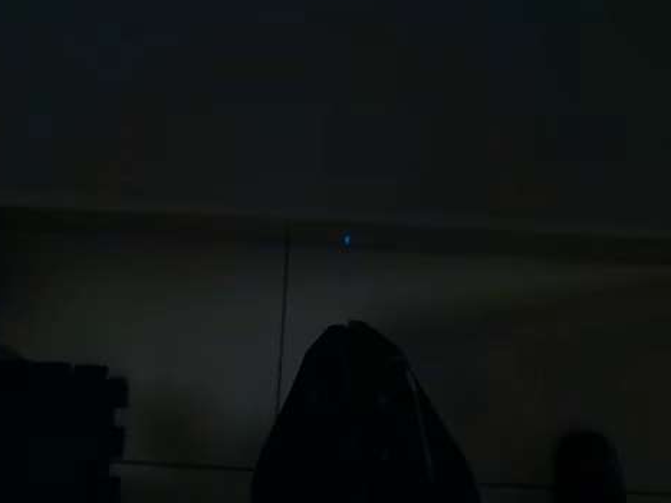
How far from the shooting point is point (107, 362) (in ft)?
2.16

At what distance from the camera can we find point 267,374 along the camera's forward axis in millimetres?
649

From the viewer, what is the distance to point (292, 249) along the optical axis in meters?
0.69

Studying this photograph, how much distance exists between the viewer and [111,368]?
65.6cm

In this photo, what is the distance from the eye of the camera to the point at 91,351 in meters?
0.67

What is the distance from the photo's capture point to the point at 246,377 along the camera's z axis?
64.7 centimetres

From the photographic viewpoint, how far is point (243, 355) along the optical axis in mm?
655

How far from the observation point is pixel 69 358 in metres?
0.67

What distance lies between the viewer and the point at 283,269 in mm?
683

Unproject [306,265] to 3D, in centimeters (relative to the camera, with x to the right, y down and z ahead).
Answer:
(-3.5, 1.7, 68.5)
